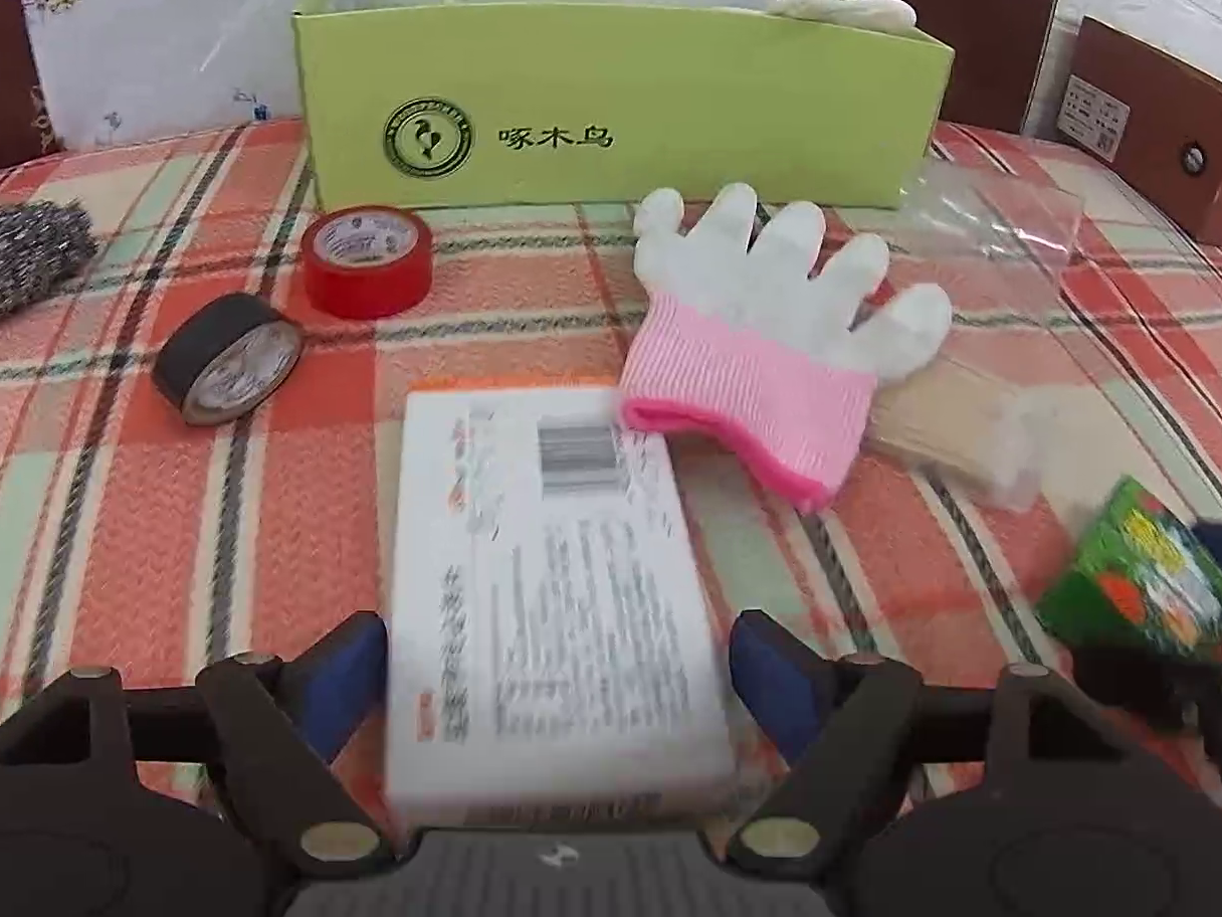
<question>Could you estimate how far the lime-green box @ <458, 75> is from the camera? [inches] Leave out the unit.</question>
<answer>10.0</answer>
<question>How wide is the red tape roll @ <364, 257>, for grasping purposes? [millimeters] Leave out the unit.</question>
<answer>45</answer>
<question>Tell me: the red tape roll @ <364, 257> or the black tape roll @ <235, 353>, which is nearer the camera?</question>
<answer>black tape roll</answer>
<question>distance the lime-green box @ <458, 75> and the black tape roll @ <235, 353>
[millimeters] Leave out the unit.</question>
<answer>136</answer>
